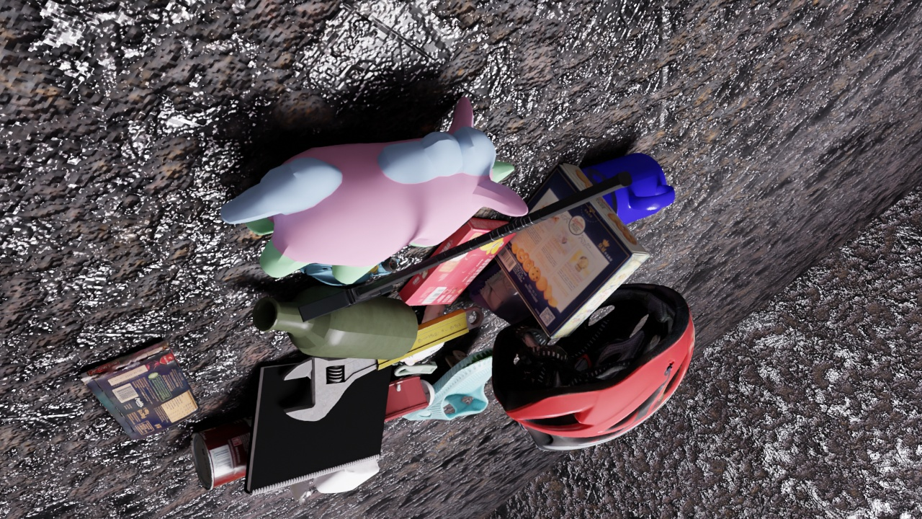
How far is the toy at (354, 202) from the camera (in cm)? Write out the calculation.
Opposite edges: (221, 217), (472, 115)
True size ~ 21.3 cm
Size in pixels = sqrt((472 - 221)**2 + (217 - 115)**2) = 271 px
Focal length ~ 660 px
Depth = focal length * true size / size in pixels = 660 * 21.3 / 271 = 51.9 cm
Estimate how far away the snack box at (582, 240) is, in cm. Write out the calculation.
Opposite edges: (529, 201), (607, 299)
True size ~ 14.5 cm
Size in pixels = sqrt((607 - 529)**2 + (299 - 201)**2) = 125 px
Depth = focal length * true size / size in pixels = 660 * 14.5 / 125 = 76.6 cm
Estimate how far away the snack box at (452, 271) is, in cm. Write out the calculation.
Opposite edges: (495, 219), (416, 306)
True size ~ 13.8 cm
Size in pixels = sqrt((495 - 416)**2 + (306 - 219)**2) = 118 px
Depth = focal length * true size / size in pixels = 660 * 13.8 / 118 = 77.2 cm
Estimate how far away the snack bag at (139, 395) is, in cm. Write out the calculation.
Opposite edges: (104, 407), (181, 368)
True size ~ 8.4 cm
Size in pixels = sqrt((181 - 104)**2 + (407 - 368)**2) = 86 px
Depth = focal length * true size / size in pixels = 660 * 8.4 / 86 = 64.5 cm
